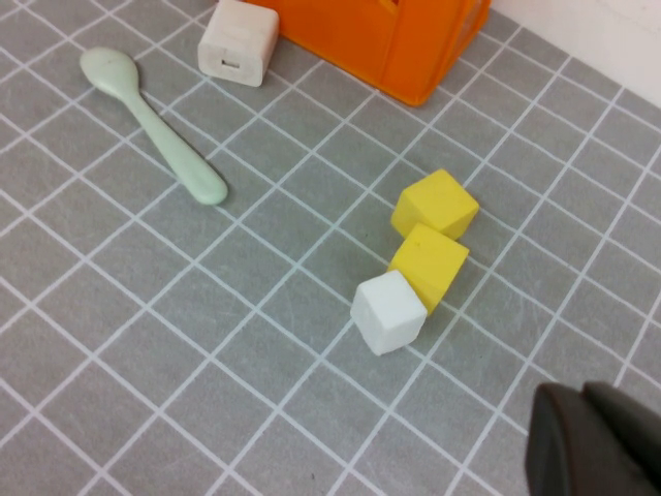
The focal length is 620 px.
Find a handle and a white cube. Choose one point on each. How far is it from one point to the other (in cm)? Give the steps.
Handle: pixel (196, 175), depth ≈ 41.7 cm
White cube: pixel (388, 314), depth ≈ 34.4 cm
Offset across the image ≈ 14.9 cm
Depth offset = 41.7 − 34.4 = 7.3 cm
Distance = √(offset across the image² + depth offset²) = √(14.9² + 7.3²) = 16.6 cm
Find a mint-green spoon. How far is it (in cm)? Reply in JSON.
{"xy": [108, 67], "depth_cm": 45.2}
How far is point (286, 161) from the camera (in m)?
0.440
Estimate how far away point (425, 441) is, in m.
0.351
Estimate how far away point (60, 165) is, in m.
0.410
